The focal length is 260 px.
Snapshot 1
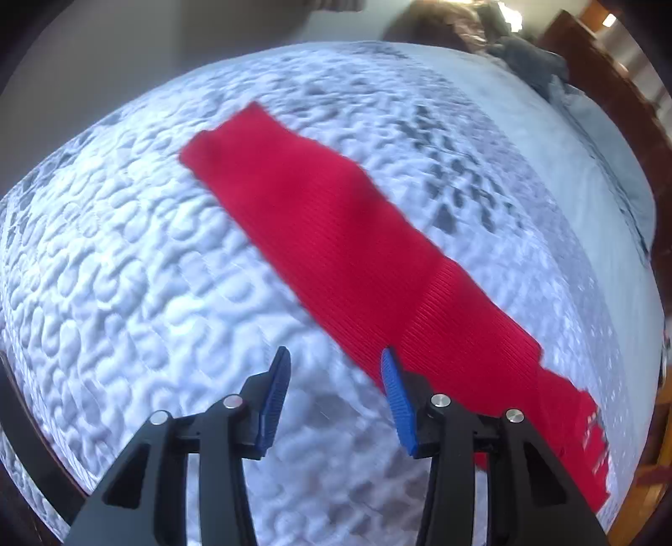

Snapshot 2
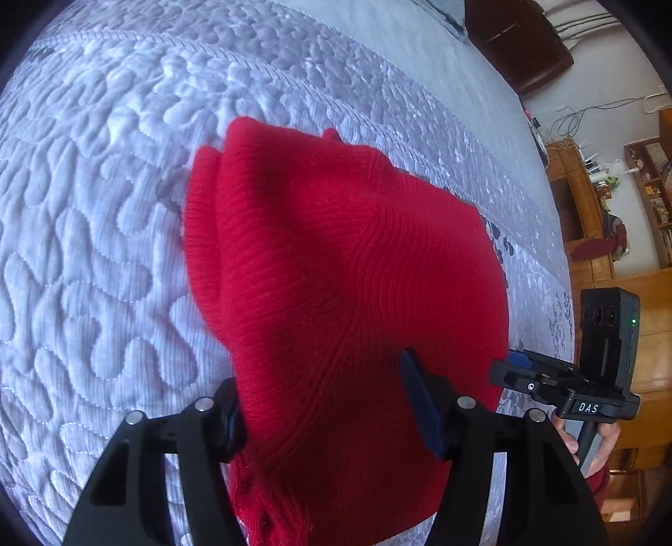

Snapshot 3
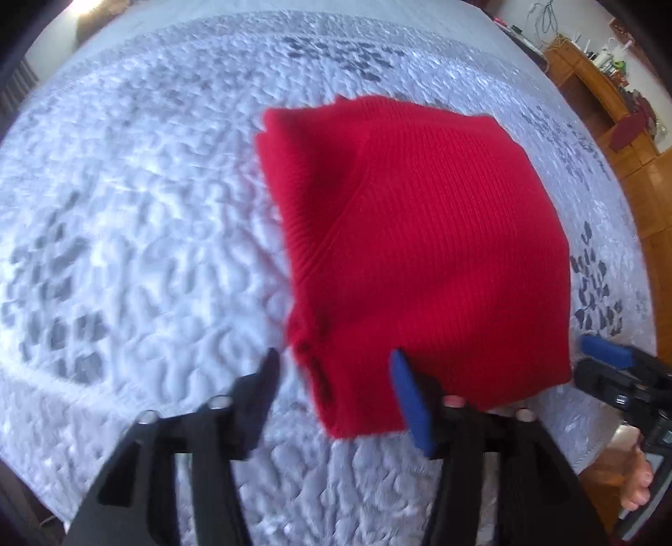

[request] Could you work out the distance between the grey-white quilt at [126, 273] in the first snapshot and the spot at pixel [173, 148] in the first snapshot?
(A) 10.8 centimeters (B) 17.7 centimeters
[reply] (A)
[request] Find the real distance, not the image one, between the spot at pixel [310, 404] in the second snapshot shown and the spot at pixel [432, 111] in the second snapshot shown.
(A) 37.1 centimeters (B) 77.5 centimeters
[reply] (A)
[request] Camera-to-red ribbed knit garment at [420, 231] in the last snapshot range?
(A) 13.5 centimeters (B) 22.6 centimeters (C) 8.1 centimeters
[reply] (A)
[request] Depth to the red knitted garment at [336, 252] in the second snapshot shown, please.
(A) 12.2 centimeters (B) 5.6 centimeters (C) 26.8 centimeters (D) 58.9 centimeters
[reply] (A)
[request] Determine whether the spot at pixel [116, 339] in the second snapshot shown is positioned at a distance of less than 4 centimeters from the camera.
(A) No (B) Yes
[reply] (A)
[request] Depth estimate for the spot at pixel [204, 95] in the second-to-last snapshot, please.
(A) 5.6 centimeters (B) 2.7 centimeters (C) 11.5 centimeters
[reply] (C)
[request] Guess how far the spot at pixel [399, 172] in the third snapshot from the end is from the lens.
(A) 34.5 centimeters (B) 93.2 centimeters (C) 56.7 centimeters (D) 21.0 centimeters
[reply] (D)
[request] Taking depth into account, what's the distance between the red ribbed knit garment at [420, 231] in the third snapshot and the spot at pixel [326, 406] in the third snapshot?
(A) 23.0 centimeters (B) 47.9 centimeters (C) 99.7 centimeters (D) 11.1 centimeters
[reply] (D)
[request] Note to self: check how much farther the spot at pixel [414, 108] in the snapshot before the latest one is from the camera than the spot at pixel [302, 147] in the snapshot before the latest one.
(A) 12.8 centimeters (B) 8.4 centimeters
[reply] (A)
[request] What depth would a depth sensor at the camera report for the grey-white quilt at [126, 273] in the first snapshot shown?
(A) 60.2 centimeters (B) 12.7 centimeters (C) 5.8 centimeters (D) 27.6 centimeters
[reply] (B)
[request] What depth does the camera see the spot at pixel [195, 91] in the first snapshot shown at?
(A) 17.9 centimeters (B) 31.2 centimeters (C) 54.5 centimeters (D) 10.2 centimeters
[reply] (A)
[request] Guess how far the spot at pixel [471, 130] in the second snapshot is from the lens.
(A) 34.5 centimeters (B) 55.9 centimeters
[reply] (A)
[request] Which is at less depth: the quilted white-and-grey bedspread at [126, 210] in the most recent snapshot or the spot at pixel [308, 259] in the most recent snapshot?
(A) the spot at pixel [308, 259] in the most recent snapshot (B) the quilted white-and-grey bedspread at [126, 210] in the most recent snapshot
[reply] (A)
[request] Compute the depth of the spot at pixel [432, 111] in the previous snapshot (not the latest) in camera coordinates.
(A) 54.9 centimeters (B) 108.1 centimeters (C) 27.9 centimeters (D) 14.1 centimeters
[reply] (C)
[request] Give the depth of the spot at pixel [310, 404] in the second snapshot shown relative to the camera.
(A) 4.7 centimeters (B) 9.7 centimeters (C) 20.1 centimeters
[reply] (B)
